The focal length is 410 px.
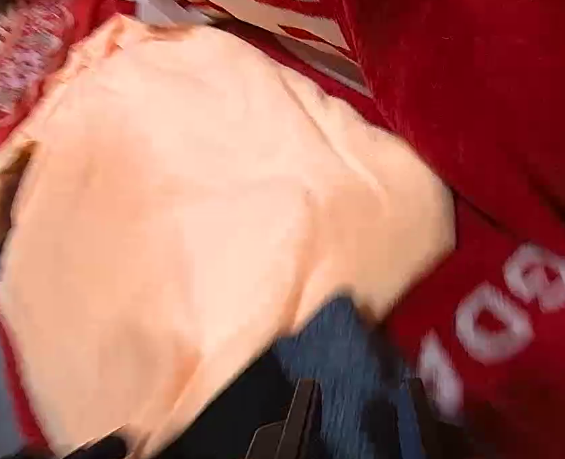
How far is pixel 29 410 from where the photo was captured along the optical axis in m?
0.304

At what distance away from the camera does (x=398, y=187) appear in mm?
211

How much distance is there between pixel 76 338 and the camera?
0.287m

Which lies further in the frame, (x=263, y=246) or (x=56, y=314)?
(x=56, y=314)

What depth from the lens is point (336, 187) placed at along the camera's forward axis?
22.0 cm

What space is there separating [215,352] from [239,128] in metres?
0.143

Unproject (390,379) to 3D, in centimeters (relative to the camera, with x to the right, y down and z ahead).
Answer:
(4.3, 6.1, 15.5)

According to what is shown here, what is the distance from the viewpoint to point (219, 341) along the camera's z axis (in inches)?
8.55

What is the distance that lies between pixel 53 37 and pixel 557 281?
581 mm

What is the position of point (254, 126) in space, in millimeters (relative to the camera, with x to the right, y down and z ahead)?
(-19, -67, 264)

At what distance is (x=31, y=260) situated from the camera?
0.365m

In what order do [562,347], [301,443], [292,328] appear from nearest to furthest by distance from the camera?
[301,443] < [562,347] < [292,328]

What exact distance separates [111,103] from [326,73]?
21.5cm

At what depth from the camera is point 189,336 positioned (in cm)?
23.1

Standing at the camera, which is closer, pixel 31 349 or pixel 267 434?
pixel 267 434

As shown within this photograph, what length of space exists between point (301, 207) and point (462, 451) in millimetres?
160

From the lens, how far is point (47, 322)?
1.045 feet

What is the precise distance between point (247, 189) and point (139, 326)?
0.112 metres

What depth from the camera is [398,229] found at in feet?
0.672

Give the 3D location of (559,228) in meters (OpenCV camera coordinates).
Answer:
(0.122, -0.004, 0.155)

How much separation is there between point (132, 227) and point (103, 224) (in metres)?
0.041

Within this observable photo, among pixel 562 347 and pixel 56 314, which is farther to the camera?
pixel 56 314

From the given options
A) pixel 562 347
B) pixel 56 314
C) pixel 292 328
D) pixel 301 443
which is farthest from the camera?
pixel 56 314
